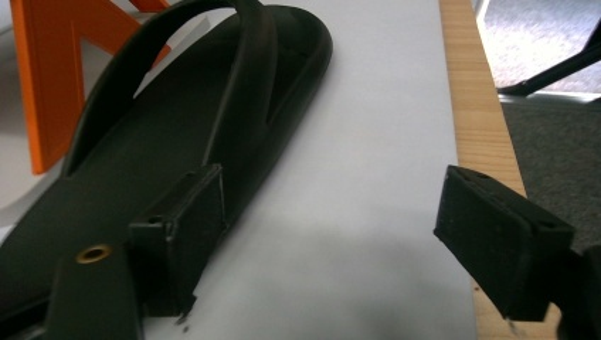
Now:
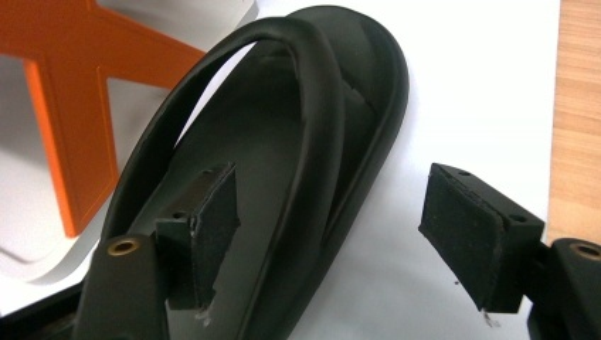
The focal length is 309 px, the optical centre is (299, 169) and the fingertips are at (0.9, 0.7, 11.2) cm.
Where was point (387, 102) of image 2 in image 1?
[314, 50]
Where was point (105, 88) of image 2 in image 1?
[78, 43]
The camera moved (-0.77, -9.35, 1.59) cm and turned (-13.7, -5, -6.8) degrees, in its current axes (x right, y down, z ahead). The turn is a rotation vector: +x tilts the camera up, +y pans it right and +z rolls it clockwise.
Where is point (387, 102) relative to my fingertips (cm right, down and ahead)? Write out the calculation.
Same point in image 1: (314, 50)
Lens distortion: small
Without the rotation = (314, 50) rotated by (13.7, 5, 6.8) degrees = (366, -42)
Shift in y = -42 - 102 = -144 px
Pixels from centre = -42 - 169 = -211 px
Depth = (focal length * move down - pixels from centre * move ahead) / shift = (309 * (-9.35) - (-211) * 1.59) / (-144) = (-2889.15 - (-335.49)) / (-144) = -2553.66 / (-144) = 17.7 cm
Right of the camera = (x - centre x) * depth / focal length = (387 - 299) * 17.7 / 309 = 5.0 cm
Down from the camera = (y - centre y) * depth / focal length = (102 - 169) * 17.7 / 309 = -3.8 cm
Offset = (right, down, depth) - fingertips = (5.0, -3.8, 17.7) - (0.9, 0.7, 11.2) = (4.1, -4.5, 6.5) cm
Between the fingers? no
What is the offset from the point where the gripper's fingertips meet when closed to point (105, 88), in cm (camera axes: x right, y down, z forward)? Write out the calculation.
Same point in image 1: (78, 43)
Lens distortion: small
Without the rotation = (78, 43) rotated by (13.7, 5, 6.8) degrees = (110, -71)
Shift in y = -71 - 88 = -159 px
Pixels from centre = -71 - 169 = -240 px
Depth = (focal length * move down - pixels from centre * move ahead) / shift = (309 * (-9.35) - (-240) * 1.59) / (-159) = (-2889.15 - (-381.6)) / (-159) = -2507.55 / (-159) = 15.8 cm
Right of the camera = (x - centre x) * depth / focal length = (105 - 299) * 15.8 / 309 = -9.9 cm
Down from the camera = (y - centre y) * depth / focal length = (88 - 169) * 15.8 / 309 = -4.1 cm
Offset = (right, down, depth) - fingertips = (-9.9, -4.1, 15.8) - (0.9, 0.7, 11.2) = (-10.8, -4.8, 4.6) cm
Between the fingers? no
